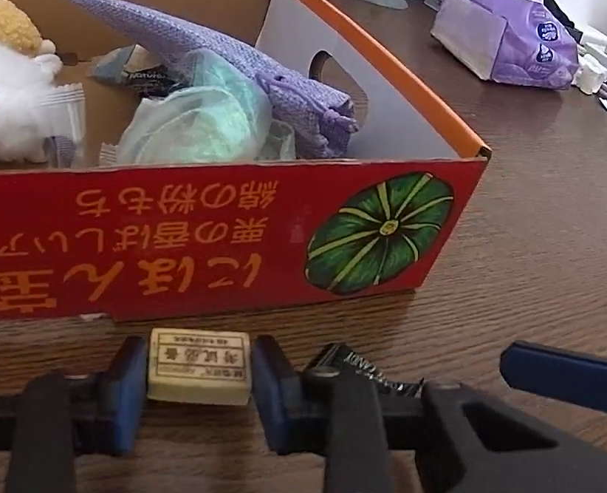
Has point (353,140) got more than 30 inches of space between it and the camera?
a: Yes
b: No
b
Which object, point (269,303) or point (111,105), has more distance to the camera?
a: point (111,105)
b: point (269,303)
a
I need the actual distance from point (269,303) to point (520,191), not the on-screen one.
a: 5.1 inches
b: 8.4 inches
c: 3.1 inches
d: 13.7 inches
b
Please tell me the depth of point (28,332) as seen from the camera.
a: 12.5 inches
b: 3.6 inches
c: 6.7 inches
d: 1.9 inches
c
